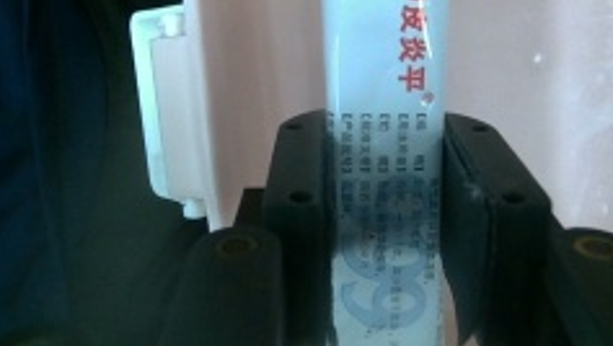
the camera and the point at <376, 65> less than 5 centimetres apart? Write 1 for yes and 0 for no.
0
The white tube at <386, 63> — depth?
9.2 centimetres
Tell me how far into the scene the point at <9, 192> sits, measured from the camera.
32.1 centimetres
If I'm looking through this camera, how far away is the point at <549, 182>?
21.5 centimetres
Please report the distance between the lens and the point at <221, 73>.
10.9 centimetres
